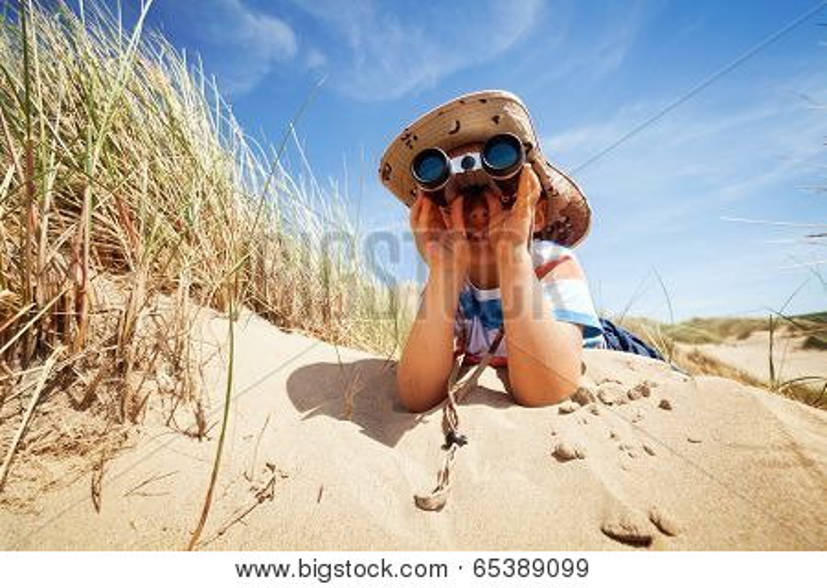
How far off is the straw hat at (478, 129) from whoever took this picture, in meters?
Approx. 0.682 m.
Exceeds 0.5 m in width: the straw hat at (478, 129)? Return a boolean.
False
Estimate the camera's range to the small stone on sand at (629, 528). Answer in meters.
Approx. 0.409 m.
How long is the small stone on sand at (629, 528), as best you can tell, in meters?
Approx. 0.038 m.
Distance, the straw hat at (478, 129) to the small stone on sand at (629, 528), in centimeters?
Approx. 49.3 cm.
